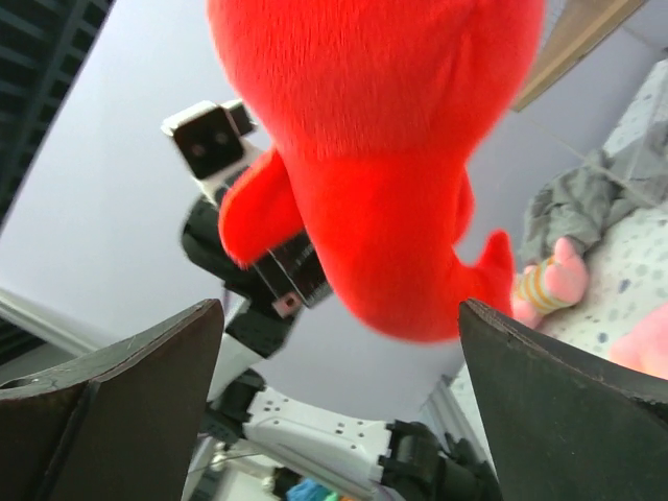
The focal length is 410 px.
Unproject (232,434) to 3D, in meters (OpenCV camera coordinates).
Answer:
(-0.147, 0.237, 0.544)

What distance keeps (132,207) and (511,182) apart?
72.5cm

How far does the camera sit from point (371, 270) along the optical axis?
154mm

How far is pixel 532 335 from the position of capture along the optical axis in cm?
10.4

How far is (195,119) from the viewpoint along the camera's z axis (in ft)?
0.892

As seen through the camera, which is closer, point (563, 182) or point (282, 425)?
point (282, 425)

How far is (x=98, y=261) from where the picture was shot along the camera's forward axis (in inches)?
31.49

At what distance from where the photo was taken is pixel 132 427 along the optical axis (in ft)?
0.283

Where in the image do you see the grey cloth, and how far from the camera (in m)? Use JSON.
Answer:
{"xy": [585, 205], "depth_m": 0.606}

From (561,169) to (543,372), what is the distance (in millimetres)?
799

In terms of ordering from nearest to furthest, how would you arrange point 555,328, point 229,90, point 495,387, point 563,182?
1. point 495,387
2. point 555,328
3. point 563,182
4. point 229,90

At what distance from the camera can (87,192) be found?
2.550 ft

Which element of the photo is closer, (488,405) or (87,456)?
(87,456)

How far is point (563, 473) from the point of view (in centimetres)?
7.9

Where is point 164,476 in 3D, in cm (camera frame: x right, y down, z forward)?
(-4.4, 5.5, 10.1)

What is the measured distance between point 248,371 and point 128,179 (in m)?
0.450

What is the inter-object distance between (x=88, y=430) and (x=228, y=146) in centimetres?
24.5

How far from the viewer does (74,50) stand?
7.115ft
